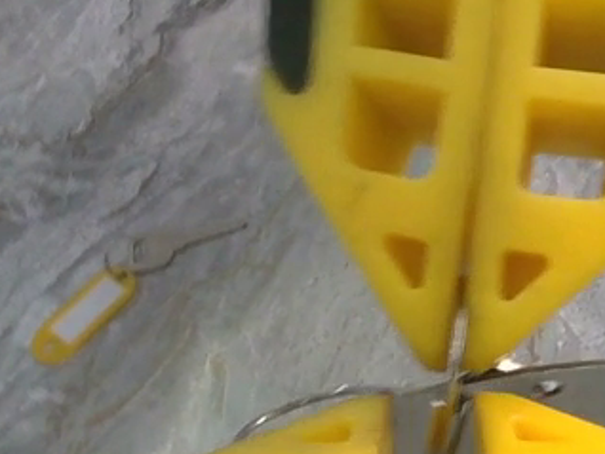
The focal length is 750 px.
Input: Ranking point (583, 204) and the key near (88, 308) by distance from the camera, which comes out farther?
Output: the key near (88, 308)
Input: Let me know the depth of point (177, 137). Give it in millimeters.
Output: 392 mm
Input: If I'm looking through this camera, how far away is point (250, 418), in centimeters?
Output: 28.0 cm
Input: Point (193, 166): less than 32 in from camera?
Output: yep
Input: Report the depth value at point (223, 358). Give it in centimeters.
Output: 29.9 cm
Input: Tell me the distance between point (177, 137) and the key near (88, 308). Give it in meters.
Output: 0.103 m
